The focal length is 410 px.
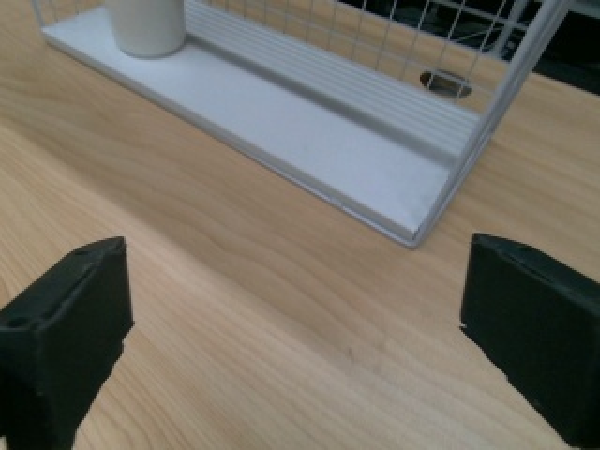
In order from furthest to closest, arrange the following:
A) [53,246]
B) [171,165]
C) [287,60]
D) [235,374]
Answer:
[287,60]
[171,165]
[53,246]
[235,374]

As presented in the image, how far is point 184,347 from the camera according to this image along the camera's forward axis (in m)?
0.207

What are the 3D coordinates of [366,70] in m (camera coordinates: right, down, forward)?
(0.058, -0.137, 0.367)

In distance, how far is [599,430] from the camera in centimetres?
6.7

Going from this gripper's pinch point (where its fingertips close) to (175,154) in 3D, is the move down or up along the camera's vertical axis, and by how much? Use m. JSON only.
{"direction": "up", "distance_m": 0.059}

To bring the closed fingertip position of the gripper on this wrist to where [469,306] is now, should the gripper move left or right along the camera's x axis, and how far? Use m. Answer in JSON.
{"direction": "right", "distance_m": 0.038}

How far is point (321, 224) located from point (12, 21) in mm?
394

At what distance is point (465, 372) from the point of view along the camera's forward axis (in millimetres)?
222

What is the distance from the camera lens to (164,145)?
0.988 feet

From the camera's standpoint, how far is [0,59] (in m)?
0.349

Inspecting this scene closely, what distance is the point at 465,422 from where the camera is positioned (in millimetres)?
205

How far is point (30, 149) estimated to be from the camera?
0.926 ft

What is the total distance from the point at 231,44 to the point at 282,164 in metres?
0.161

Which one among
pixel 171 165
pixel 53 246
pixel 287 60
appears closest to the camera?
pixel 53 246

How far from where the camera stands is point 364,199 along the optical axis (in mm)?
272

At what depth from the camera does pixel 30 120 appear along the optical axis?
30.1 centimetres

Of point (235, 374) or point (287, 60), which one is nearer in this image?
point (235, 374)

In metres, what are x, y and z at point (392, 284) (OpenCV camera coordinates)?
(0.055, 0.035, 0.250)

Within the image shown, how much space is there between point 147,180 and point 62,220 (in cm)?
6.0

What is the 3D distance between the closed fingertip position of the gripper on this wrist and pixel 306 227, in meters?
0.156

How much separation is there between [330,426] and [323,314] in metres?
0.059

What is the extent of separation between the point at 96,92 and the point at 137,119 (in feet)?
0.173

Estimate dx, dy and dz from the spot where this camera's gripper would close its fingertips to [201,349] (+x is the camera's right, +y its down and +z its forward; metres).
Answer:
(-0.050, 0.058, 0.095)

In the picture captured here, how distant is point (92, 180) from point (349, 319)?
7.65 inches

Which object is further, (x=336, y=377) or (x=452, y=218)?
(x=452, y=218)

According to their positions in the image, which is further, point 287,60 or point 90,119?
point 287,60

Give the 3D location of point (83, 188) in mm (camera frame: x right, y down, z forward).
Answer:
(-148, -25, 265)
